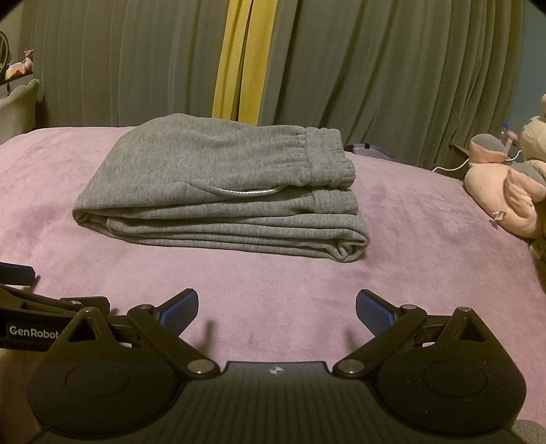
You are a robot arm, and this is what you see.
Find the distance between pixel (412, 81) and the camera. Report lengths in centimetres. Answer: 101.8 cm.
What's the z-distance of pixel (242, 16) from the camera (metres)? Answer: 0.866 m.
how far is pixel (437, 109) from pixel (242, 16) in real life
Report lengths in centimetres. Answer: 116.5 cm.
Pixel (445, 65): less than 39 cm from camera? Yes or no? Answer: No.
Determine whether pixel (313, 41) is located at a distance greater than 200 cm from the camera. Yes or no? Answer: No.
